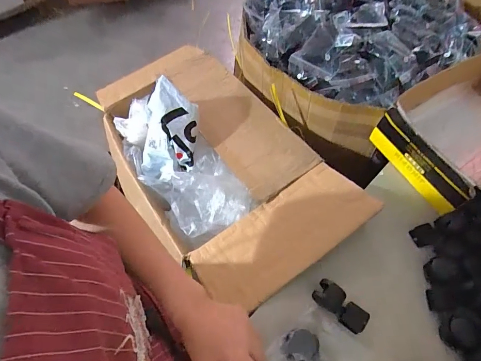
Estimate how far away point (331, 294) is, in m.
0.469
